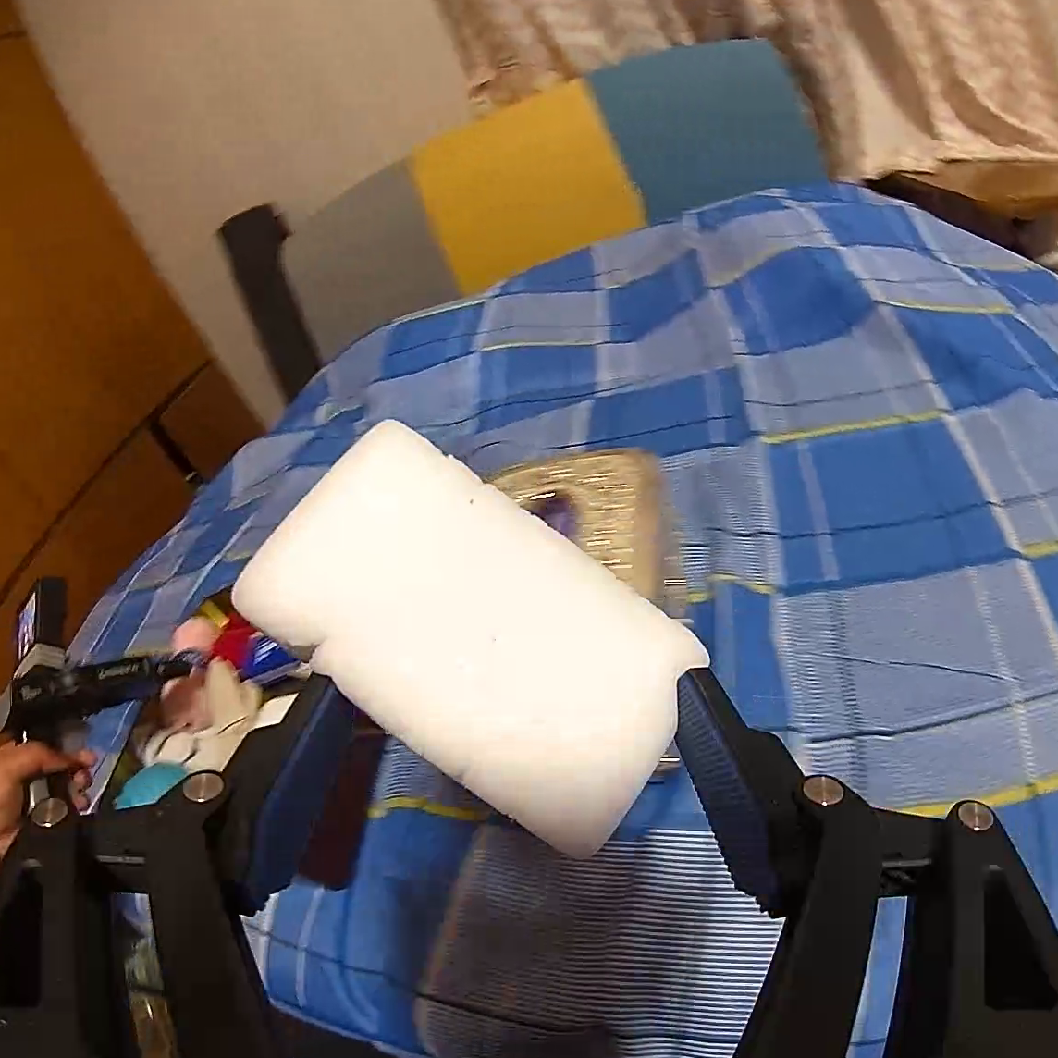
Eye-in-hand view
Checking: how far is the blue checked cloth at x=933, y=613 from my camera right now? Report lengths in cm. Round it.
26 cm
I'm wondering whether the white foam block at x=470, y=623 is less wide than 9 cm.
yes
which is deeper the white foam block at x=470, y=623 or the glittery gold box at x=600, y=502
the glittery gold box
